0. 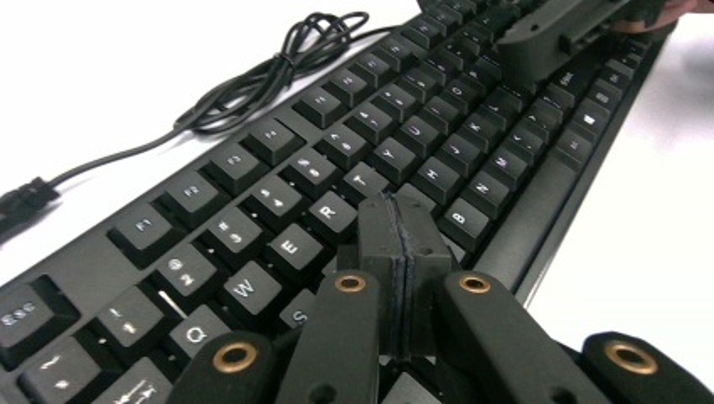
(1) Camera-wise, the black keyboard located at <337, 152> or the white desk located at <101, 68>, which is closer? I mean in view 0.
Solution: black keyboard
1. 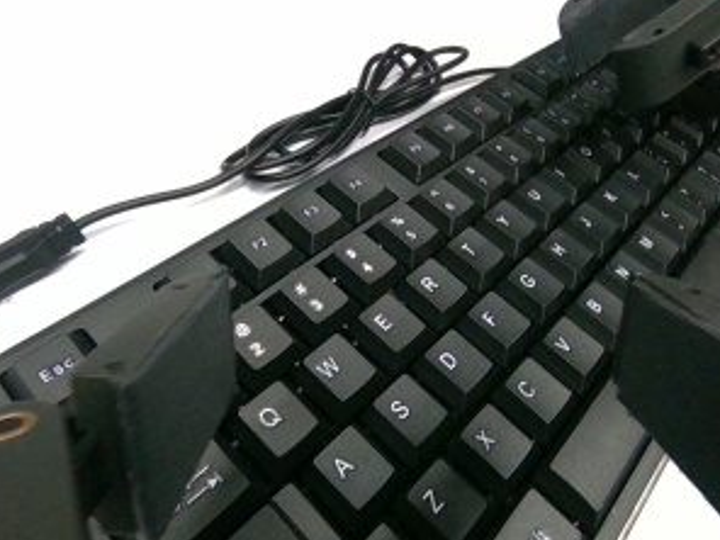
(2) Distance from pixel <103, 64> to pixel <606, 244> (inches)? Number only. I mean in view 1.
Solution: 8.3
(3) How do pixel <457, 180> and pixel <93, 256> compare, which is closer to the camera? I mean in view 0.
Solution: pixel <93, 256>
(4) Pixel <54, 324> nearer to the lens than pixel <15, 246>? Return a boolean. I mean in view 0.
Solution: true
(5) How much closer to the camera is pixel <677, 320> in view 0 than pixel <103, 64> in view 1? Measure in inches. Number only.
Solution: 3.0
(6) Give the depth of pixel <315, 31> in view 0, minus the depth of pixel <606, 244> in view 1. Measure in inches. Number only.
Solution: 2.1
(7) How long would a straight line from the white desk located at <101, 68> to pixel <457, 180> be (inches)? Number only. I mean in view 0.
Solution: 7.3
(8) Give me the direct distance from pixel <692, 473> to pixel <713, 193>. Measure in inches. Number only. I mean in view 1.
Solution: 6.1
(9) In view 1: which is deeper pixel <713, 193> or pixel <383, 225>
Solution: pixel <713, 193>
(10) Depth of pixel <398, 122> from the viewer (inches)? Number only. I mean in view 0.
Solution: 6.5
